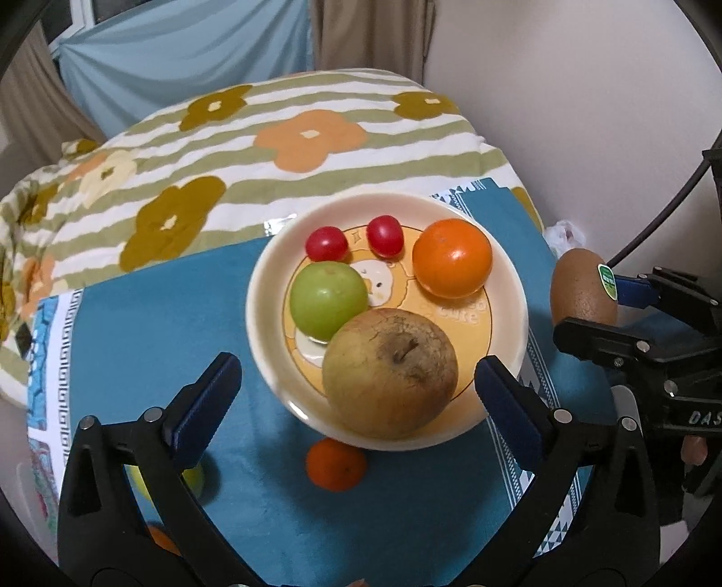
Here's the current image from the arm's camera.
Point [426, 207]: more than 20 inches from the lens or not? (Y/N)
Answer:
N
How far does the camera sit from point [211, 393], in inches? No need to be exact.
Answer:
3 inches
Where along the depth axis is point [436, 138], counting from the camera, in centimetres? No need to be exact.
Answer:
63 centimetres
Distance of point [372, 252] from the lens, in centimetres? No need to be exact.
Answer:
24 centimetres
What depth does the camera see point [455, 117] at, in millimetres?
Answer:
674 millimetres
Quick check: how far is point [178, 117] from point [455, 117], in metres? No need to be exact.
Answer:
0.96 metres
